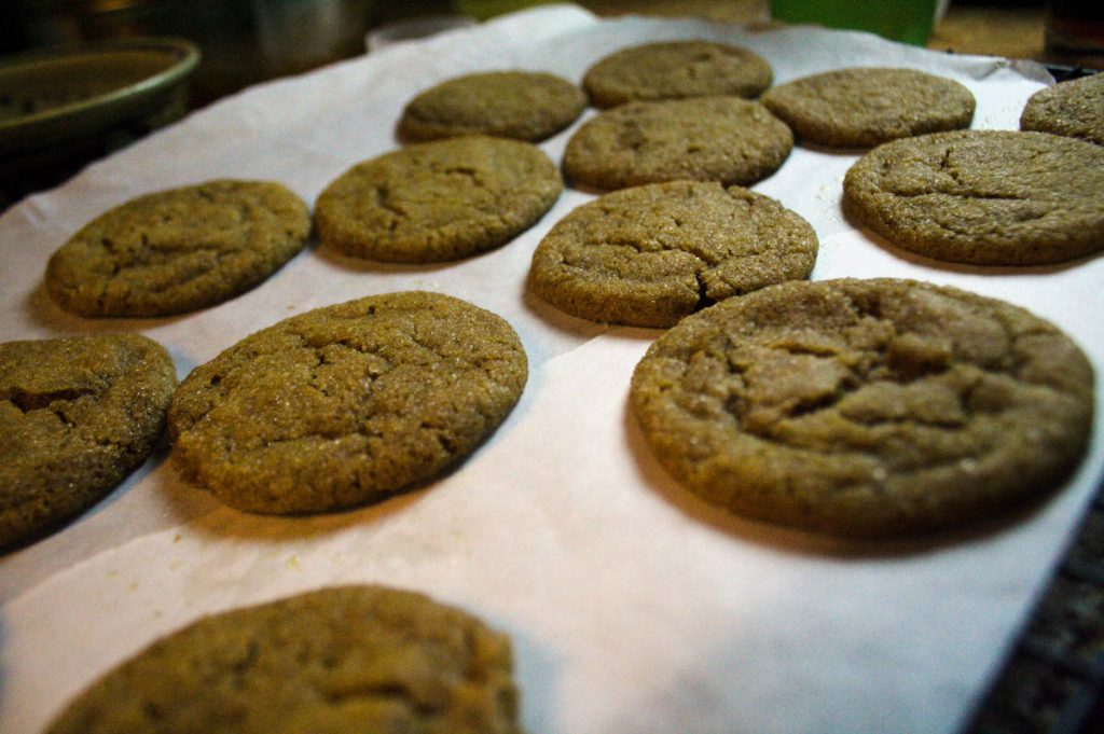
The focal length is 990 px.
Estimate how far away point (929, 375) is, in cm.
16.2
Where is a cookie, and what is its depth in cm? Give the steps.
Location: (866, 405)
Edges: (631, 402), (1091, 409)
Size in the image = √((1091 - 631)² + (409 - 402)²) = 460 px
Real size ≈ 7.4 cm
Depth = focal length × real size / size in the image = 990 × 7.4 / 460 = 15.9 cm
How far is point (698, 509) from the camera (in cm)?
15.8
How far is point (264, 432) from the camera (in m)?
0.18
